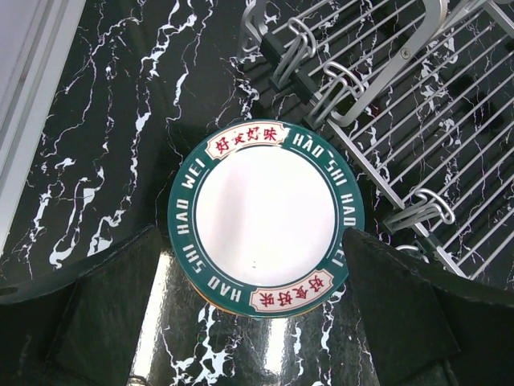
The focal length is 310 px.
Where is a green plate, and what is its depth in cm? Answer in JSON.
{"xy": [265, 197], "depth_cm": 33.4}
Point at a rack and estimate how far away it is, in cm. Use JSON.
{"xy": [409, 114], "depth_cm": 43.9}
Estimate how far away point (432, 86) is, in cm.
45.5
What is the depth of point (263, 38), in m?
0.34
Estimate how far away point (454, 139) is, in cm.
44.1
